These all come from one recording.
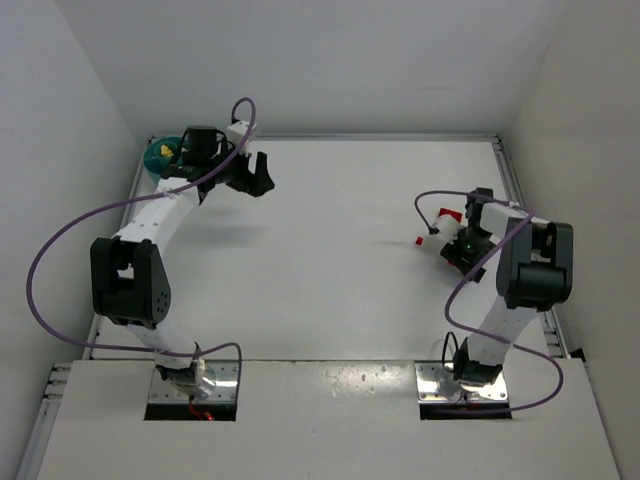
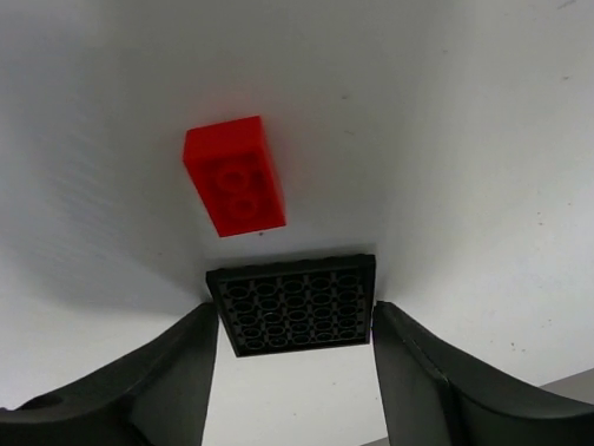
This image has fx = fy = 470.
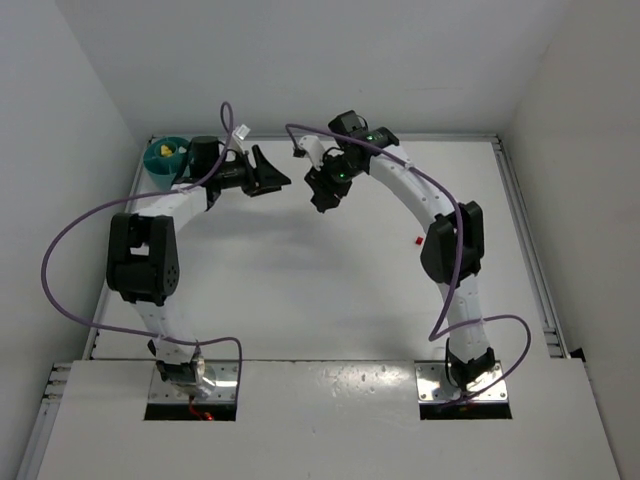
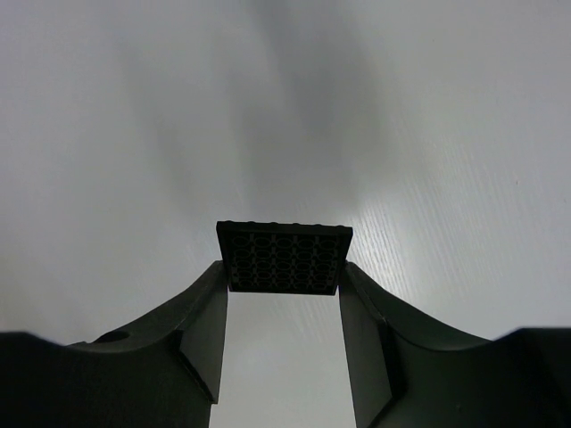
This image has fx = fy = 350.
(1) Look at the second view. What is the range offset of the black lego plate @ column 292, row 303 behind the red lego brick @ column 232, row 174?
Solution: 1.8 inches
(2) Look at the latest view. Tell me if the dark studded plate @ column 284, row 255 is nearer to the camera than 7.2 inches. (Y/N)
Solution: Y
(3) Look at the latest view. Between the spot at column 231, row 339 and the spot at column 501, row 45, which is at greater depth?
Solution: the spot at column 231, row 339
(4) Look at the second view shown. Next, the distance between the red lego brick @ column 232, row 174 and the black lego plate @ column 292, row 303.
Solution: 2.3 inches
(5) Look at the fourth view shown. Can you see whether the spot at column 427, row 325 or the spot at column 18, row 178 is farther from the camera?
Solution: the spot at column 18, row 178
